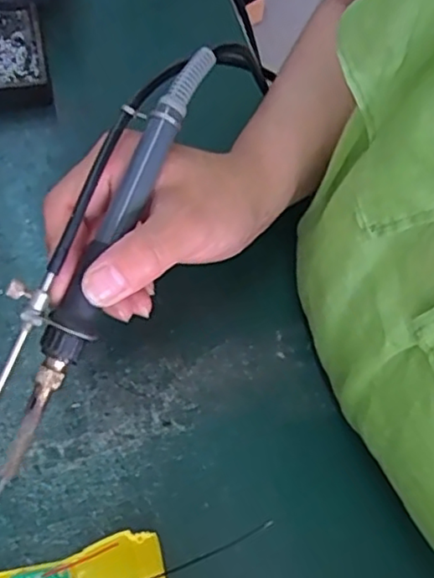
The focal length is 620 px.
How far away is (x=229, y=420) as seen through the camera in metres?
0.322

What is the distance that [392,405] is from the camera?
27.8 centimetres

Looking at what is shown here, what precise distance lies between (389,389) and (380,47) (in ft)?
0.463

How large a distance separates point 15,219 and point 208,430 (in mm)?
165

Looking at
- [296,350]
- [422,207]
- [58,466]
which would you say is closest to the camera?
[422,207]

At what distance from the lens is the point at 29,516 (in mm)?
293

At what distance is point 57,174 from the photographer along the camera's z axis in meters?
0.382

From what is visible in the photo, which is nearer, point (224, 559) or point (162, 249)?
point (162, 249)

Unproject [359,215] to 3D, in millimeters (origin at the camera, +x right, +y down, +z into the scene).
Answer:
(61, -30, 271)

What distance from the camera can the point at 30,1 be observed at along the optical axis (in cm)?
41.3

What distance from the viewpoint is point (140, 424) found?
31.7cm

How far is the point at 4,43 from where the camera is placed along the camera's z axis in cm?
40.6

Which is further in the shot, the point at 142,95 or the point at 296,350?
the point at 296,350

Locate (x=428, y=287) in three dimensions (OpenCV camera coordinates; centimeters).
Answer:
(8.6, 0.0, 25.8)

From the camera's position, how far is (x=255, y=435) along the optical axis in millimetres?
321

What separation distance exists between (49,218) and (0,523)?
0.148m

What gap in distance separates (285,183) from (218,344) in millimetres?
92

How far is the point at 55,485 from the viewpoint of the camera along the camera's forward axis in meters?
0.300

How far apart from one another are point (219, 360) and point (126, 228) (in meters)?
0.099

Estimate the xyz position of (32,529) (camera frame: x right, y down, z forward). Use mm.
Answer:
(-89, 117, 291)

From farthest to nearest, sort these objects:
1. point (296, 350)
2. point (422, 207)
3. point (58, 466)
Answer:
point (296, 350), point (58, 466), point (422, 207)

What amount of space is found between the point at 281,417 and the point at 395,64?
6.91 inches

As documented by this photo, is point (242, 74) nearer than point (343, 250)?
No
